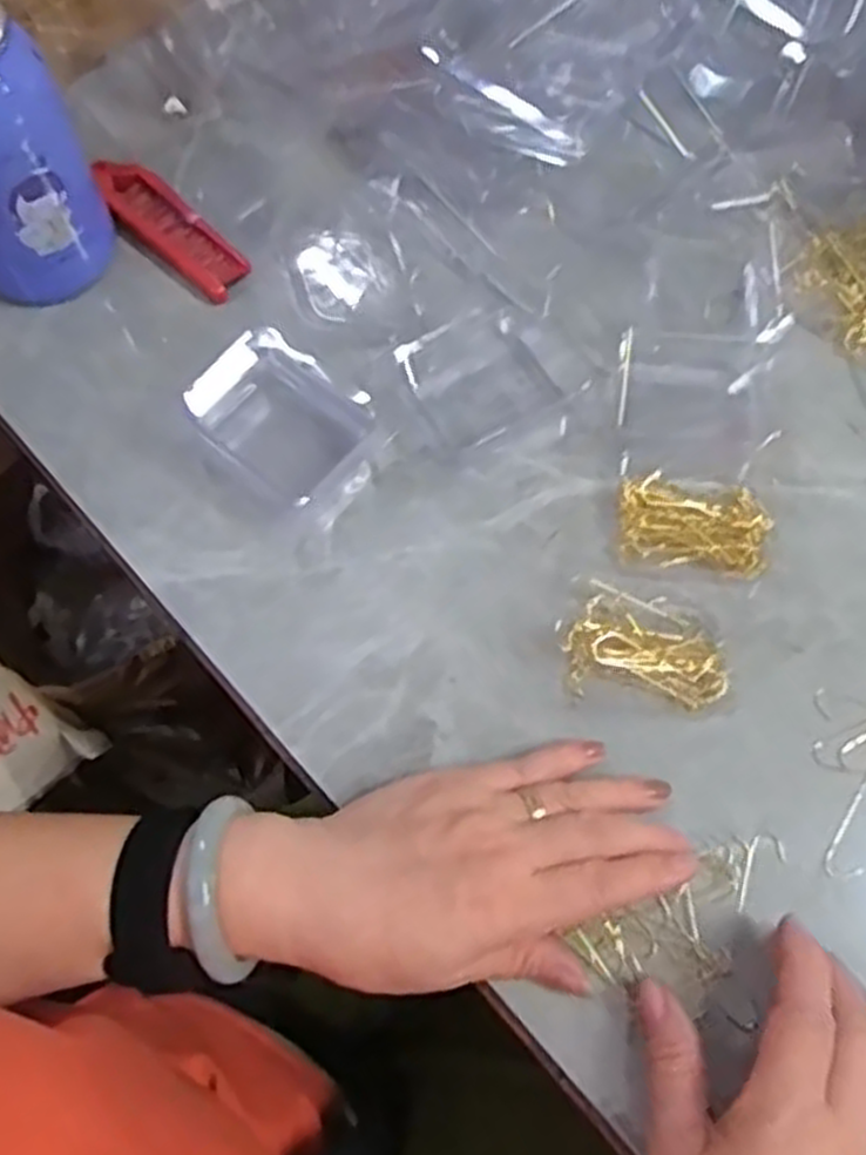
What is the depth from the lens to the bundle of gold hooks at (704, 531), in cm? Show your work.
Edge pixels: (617, 502), (771, 531)
Real span across the view ≈ 7.3 cm
Apparent span = √((771 - 617)² + (531 - 502)²) = 157 px
Focal length ≈ 920 px
Depth = focal length · real span / apparent span = 920 · 7.3 / 157 = 42.8 cm
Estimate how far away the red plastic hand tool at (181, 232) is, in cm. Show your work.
Edge pixels: (94, 162), (236, 282)
Real span across the view ≈ 9.9 cm
Apparent span = √((236 - 94)² + (282 - 162)²) = 186 px
Depth = focal length · real span / apparent span = 920 · 9.9 / 186 = 49.0 cm
